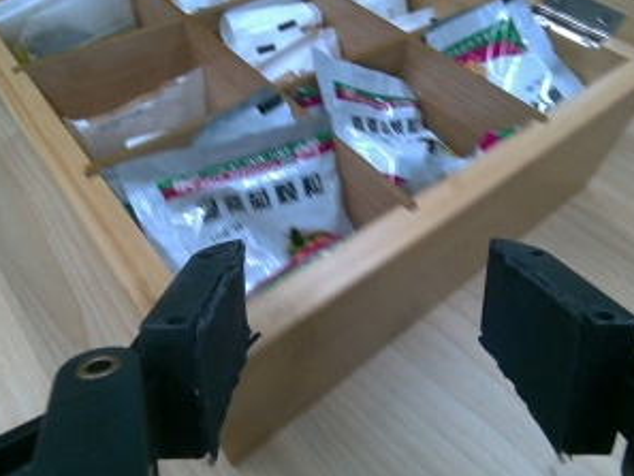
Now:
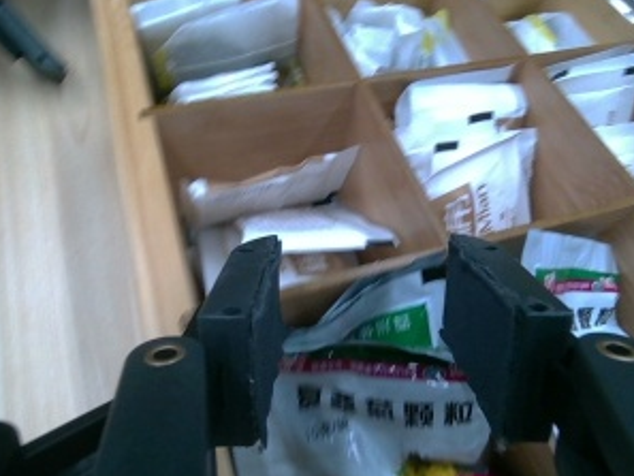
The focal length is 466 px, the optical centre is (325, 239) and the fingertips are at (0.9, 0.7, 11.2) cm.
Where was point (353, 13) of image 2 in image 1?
out of view
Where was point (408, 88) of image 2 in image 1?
[224, 15]
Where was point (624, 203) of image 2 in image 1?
[393, 40]
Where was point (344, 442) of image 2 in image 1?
[242, 238]
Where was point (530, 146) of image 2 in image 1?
[333, 40]
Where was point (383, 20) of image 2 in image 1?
out of view
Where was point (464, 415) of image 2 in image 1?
[317, 186]
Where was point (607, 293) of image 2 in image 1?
[407, 107]
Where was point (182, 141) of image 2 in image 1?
[56, 92]
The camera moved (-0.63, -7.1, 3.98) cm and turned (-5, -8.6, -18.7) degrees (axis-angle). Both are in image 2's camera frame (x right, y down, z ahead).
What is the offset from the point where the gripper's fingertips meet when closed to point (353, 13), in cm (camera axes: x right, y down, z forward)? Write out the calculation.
Match in image 1: out of view, so can't triangulate
Depth by eye: about 20.4 cm
Right of the camera = (x - centre x) * depth / focal length = (353 - 325) * 20.4 / 466 = 1.2 cm
Down from the camera = (y - centre y) * depth / focal length = (13 - 239) * 20.4 / 466 = -9.9 cm
From the fingertips = (right, down, depth) - fingertips = (1.2, -9.9, 20.4) - (0.9, 0.7, 11.2) = (0.3, -10.6, 9.2) cm
Is that point where the fingertips would close? no
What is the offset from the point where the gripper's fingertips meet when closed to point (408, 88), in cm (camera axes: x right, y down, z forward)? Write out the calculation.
Match in image 1: (224, 15)
Lens distortion: small
With the camera's turn undone = (224, 15) rotated by (5, 8.6, 18.7) degrees = (377, -45)
Disparity in y = -45 - 88 = -133 px
Pixels from centre = -45 - 239 = -284 px
Depth = (focal length * move down - pixels from centre * move ahead) / disparity = (466 * (-7.1) - (-284) * 3.98) / (-133) = (-3308.6 - (-1130.32)) / (-133) = -2178.28 / (-133) = 16.4 cm
Right of the camera = (x - centre x) * depth / focal length = (408 - 325) * 16.4 / 466 = 2.9 cm
Down from the camera = (y - centre y) * depth / focal length = (88 - 239) * 16.4 / 466 = -5.3 cm
From the fingertips = (right, down, depth) - fingertips = (2.9, -5.3, 16.4) - (0.9, 0.7, 11.2) = (2.0, -6.0, 5.2) cm
Is that point where the fingertips would close? no
